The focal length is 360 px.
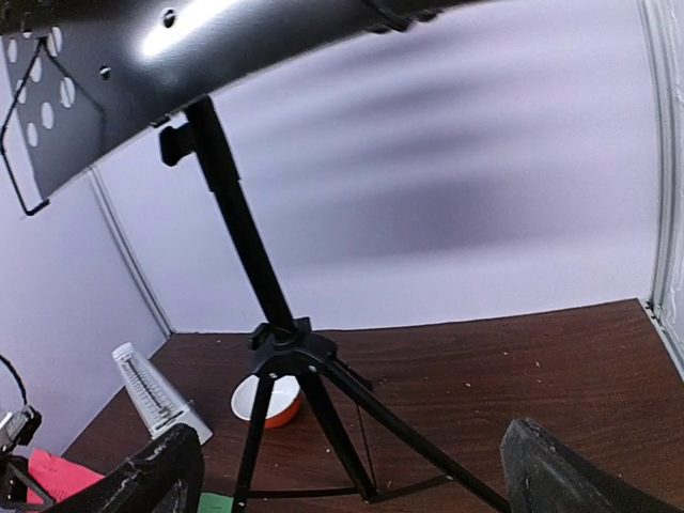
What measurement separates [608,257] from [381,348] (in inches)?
17.28

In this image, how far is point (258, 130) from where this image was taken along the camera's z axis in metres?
0.608

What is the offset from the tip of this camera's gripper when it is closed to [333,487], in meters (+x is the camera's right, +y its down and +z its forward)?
(-0.018, 0.245, 0.307)

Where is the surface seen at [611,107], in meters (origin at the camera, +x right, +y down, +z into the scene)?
(0.397, -0.219, 0.412)

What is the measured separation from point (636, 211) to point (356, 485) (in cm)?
57.9

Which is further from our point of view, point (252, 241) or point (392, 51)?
point (392, 51)

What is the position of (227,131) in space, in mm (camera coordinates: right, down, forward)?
(-223, -227, 625)

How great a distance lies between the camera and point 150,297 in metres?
0.909

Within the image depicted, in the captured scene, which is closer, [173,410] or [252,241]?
[252,241]

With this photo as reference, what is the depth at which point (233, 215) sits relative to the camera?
0.223 m

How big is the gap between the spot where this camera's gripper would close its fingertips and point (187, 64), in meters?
0.167

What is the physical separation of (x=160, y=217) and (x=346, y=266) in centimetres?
46.4

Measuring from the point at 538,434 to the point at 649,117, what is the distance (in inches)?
22.92

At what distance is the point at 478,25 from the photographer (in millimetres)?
429

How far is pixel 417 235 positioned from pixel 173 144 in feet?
1.500

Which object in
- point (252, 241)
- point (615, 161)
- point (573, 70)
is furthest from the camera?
point (615, 161)

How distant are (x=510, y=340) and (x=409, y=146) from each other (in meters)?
0.356

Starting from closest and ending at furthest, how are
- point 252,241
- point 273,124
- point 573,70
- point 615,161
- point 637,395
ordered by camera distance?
point 252,241 < point 637,395 < point 573,70 < point 615,161 < point 273,124

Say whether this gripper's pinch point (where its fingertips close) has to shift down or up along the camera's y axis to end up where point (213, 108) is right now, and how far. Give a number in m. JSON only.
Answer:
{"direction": "up", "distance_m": 0.143}

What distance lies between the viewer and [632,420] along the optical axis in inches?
12.87

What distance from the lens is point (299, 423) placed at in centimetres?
52.2

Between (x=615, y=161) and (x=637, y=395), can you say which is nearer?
(x=637, y=395)

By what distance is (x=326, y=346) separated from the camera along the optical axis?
255mm

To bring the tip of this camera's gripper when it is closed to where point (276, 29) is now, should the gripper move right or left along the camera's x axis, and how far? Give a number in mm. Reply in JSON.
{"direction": "left", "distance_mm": 28}

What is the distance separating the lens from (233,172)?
216mm

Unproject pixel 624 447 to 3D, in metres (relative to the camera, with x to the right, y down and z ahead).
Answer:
(0.332, 0.231, 0.301)

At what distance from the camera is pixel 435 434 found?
435 millimetres
